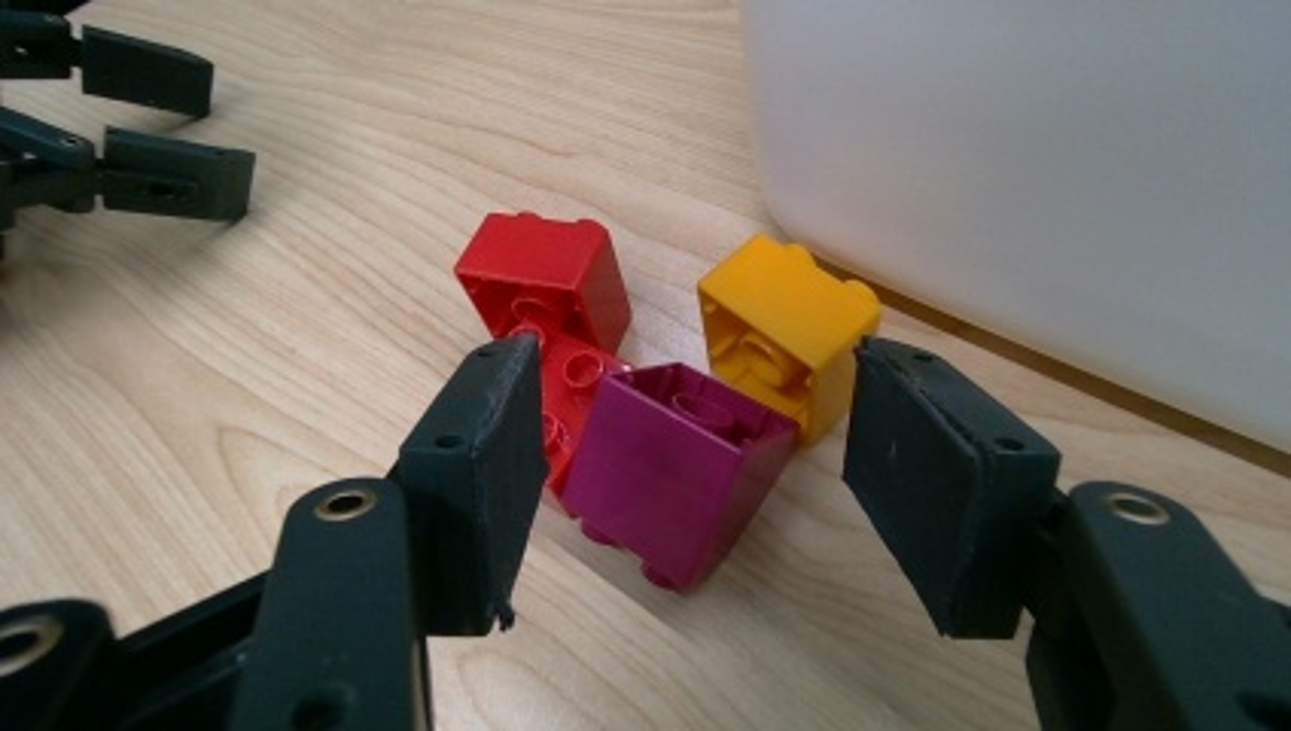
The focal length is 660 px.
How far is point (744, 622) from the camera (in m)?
0.127
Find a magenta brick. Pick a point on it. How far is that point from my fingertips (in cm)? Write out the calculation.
Where the fingertips would meet: pixel (696, 403), depth: about 11.2 cm
Magenta brick: pixel (671, 470), depth: about 11.9 cm
Forward = object depth - fingertip depth = 11.9 - 11.2 = 0.7 cm
Right of the fingertips: about -0.4 cm
Down from the fingertips: about 1.2 cm
Total distance = sqrt(forward^2 + right^2 + down^2) = sqrt(0.7^2 + (-0.4)^2 + 1.2^2) = 1.4 cm
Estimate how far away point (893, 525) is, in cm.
8.8
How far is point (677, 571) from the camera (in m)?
0.120
